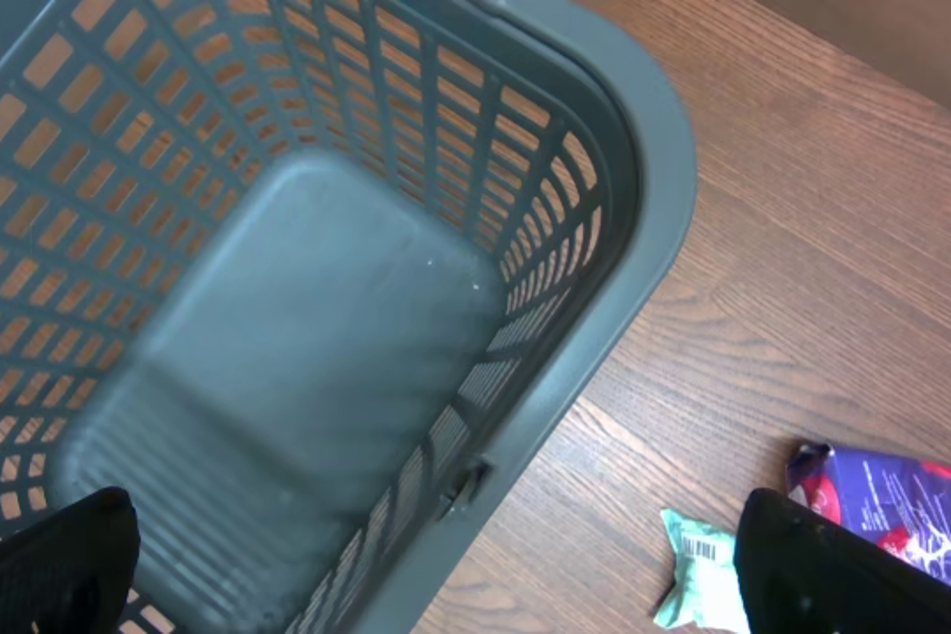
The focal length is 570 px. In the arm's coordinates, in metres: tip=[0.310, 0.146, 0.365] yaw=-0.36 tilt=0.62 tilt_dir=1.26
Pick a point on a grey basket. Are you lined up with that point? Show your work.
Grey basket: at (337, 442)
Spot straight below the gripper: (441, 434)
Gap right in the picture ~ -0.084 m
Gap up in the picture ~ -0.007 m
Picture right, in the arm's axes = (cos(yaw), sin(yaw)) = (cos(-0.36), sin(-0.36)) = (0.936, -0.352)
Picture up, in the arm's axes = (-sin(yaw), cos(yaw)) = (0.352, 0.936)
Move = gap right * picture right + gap up * picture up = -0.084 * (0.936, -0.352) + (-0.007) * (0.352, 0.936) = (-0.081, 0.023) m
Goal = tip + move = (0.310, 0.146) + (-0.081, 0.023) = (0.229, 0.169) m
Length of the move = sqrt((-0.081)**2 + 0.023**2) = 0.084 m
Lined up (within 0.02 m)? 0.084 >= 0.02, so no
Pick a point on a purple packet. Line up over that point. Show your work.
Purple packet: at (907, 502)
Spot straight below the gripper: (441, 434)
Gap right in the picture ~ 0.309 m
Gap up in the picture ~ -0.040 m
Picture right, in the arm's axes = (cos(yaw), sin(yaw)) = (cos(-0.36), sin(-0.36)) = (0.936, -0.352)
Picture up, in the arm's axes = (-sin(yaw), cos(yaw)) = (0.352, 0.936)
Move = gap right * picture right + gap up * picture up = 0.309 * (0.936, -0.352) + (-0.040) * (0.352, 0.936) = (0.275, -0.146) m
Goal = tip + move = (0.310, 0.146) + (0.275, -0.146) = (0.585, 0.000) m
Length of the move = sqrt(0.275**2 + (-0.146)**2) = 0.311 m
Lined up to begin with (within 0.02 m)? 0.311 >= 0.02, so no
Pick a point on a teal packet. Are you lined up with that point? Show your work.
Teal packet: at (703, 604)
Spot straight below the gripper: (441, 434)
Gap right in the picture ~ 0.193 m
Gap up in the picture ~ -0.121 m
Picture right, in the arm's axes = (cos(yaw), sin(yaw)) = (cos(-0.36), sin(-0.36)) = (0.936, -0.352)
Picture up, in the arm's axes = (-sin(yaw), cos(yaw)) = (0.352, 0.936)
Move = gap right * picture right + gap up * picture up = 0.193 * (0.936, -0.352) + (-0.121) * (0.352, 0.936) = (0.138, -0.181) m
Goal = tip + move = (0.310, 0.146) + (0.138, -0.181) = (0.448, -0.035) m
Length of the move = sqrt(0.138**2 + (-0.181)**2) = 0.228 m
Lined up (within 0.02 m)? 0.228 >= 0.02, so no
